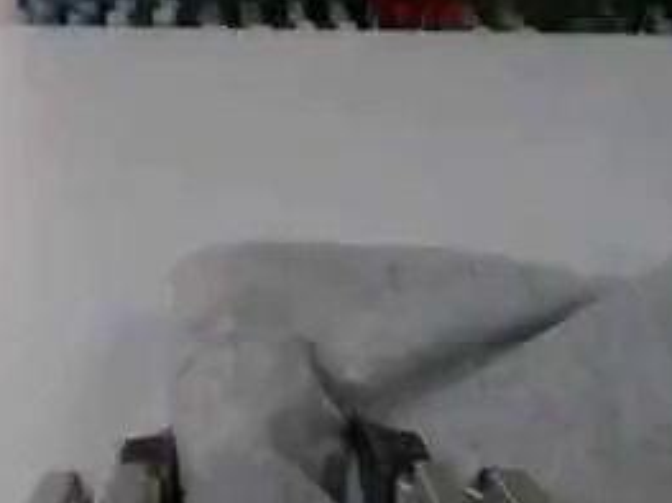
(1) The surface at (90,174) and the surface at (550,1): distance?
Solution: 121.6 cm.
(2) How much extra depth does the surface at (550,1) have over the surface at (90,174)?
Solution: 106.0 cm.
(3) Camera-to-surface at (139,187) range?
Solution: 38.2 cm.
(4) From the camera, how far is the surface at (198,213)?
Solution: 36.5 cm.
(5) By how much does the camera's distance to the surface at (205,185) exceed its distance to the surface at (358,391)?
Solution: 14.0 cm.
